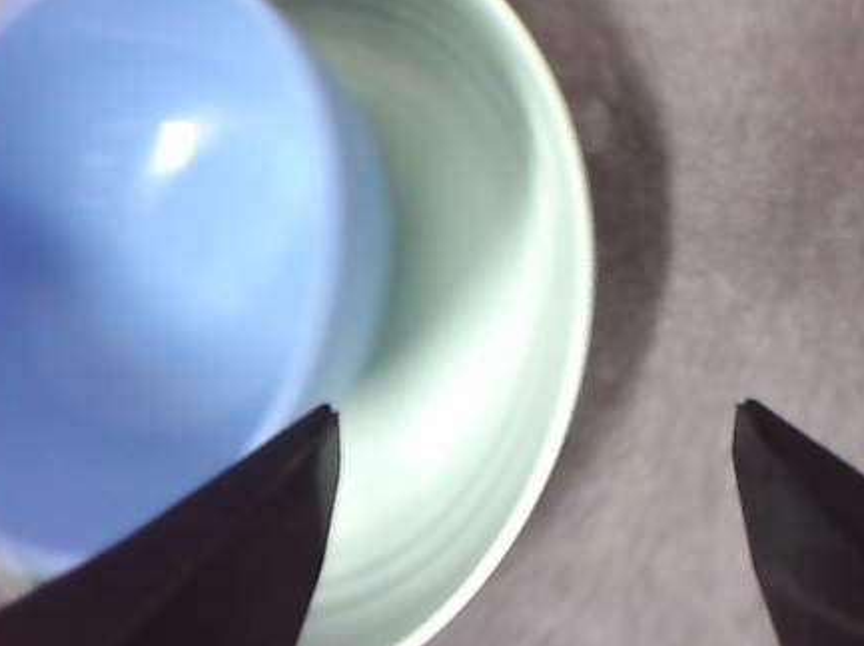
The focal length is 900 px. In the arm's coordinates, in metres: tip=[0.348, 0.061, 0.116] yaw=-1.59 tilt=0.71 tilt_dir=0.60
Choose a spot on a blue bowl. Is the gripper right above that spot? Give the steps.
Blue bowl: at (138, 258)
Where the gripper would land: (706, 418)
Offset right in the image ~ -0.163 m
Offset up in the image ~ 0.042 m
Image right, in the arm's axes = (cos(yaw), sin(yaw)) = (cos(-1.59), sin(-1.59)) = (-0.019, -1.000)
Image up, in the arm's axes = (-sin(yaw), cos(yaw)) = (1.000, -0.019)
Move = offset right * image right + offset up * image up = -0.163 * (-0.019, -1.000) + 0.042 * (1.000, -0.019) = (0.045, 0.162) m
Goal = tip + move = (0.348, 0.061) + (0.045, 0.162) = (0.393, 0.223) m
Length of the move = sqrt(0.045**2 + 0.162**2) = 0.168 m
Lined up (within 0.02 m)? 0.168 >= 0.02, so no
